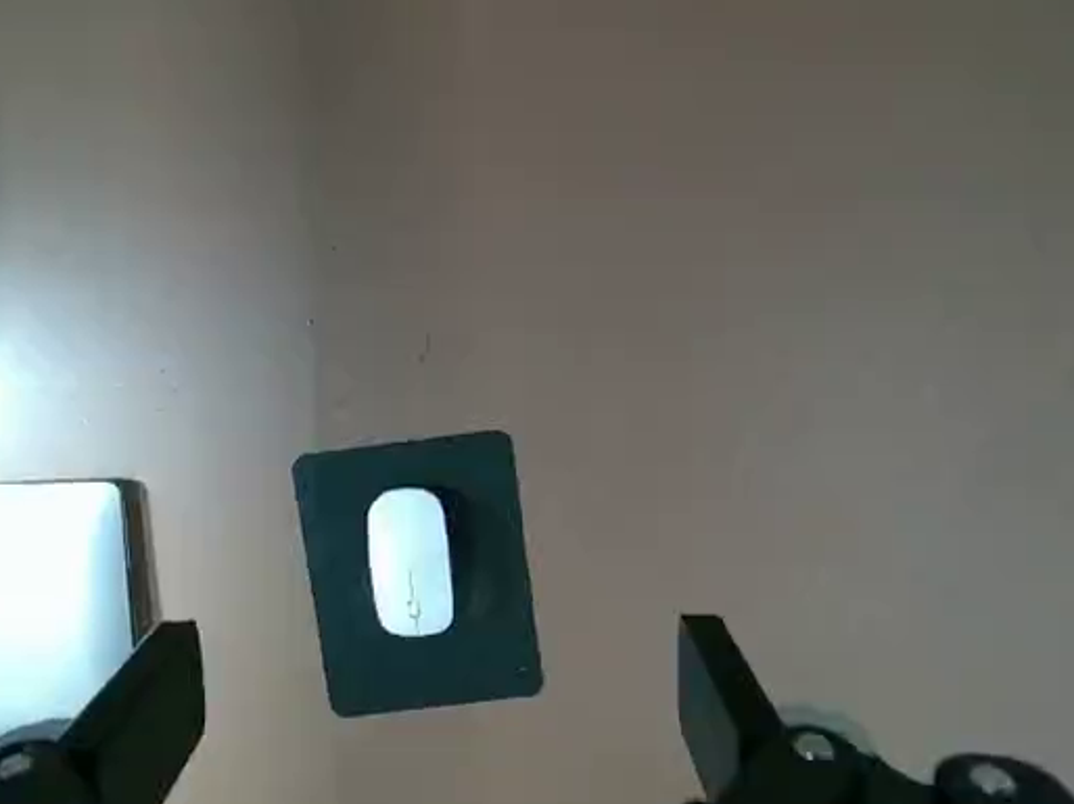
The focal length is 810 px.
> how wide would u say the mouse is
0.061 meters.
> how long the mouse in real life
0.111 meters.
